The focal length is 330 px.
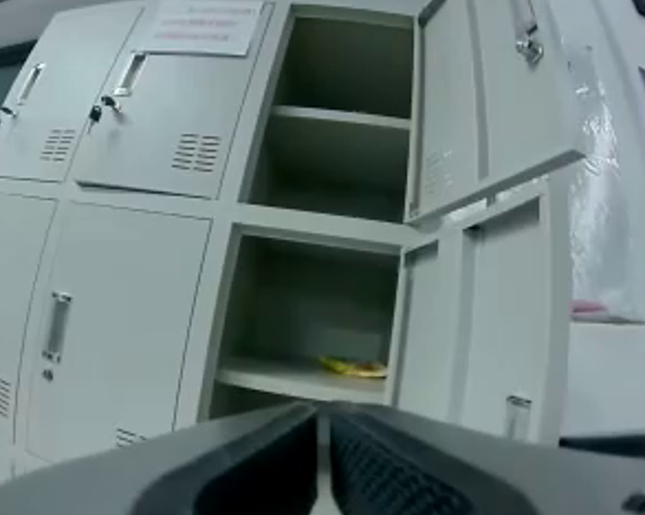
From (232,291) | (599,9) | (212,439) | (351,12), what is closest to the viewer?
(212,439)

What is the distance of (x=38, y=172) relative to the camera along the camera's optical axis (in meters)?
0.48

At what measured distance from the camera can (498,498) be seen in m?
0.05

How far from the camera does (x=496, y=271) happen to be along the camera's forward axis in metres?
0.30

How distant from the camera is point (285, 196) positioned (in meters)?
0.84

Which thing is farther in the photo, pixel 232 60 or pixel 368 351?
pixel 368 351

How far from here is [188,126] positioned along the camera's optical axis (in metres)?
0.48

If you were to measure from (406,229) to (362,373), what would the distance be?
28.7cm

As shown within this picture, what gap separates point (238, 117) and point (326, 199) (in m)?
0.38

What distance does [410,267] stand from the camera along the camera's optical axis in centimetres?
44.0

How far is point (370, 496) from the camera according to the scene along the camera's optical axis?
87 mm

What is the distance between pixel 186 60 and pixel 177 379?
1.723ft

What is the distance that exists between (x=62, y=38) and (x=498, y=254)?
36.84 inches

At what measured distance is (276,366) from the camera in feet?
1.89

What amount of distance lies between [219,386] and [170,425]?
0.378 feet

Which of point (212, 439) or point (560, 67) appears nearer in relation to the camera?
point (212, 439)

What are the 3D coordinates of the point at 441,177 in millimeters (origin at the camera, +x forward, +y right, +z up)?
(414, 156, 105)

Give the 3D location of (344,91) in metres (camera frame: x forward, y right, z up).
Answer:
(0.753, 0.054, 0.406)

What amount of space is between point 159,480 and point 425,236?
434mm

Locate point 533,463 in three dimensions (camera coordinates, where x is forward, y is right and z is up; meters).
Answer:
(0.063, 0.049, -0.049)

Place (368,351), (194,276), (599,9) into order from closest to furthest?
(194,276)
(368,351)
(599,9)

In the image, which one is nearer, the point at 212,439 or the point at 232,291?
the point at 212,439

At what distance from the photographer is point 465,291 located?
325 millimetres
